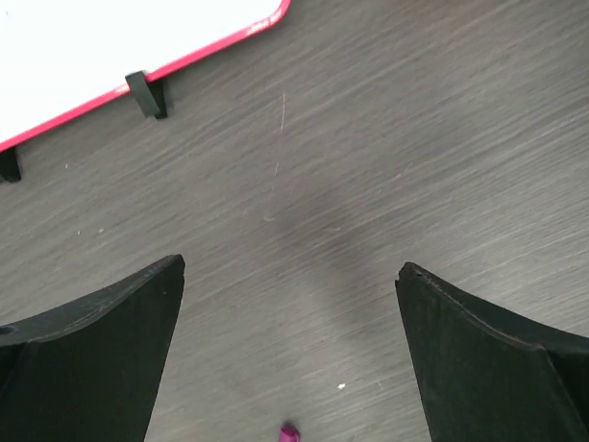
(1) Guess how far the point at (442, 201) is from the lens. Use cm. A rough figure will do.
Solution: 26 centimetres
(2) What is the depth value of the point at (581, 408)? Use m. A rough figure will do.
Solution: 0.06 metres
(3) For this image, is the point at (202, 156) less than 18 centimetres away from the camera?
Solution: nope
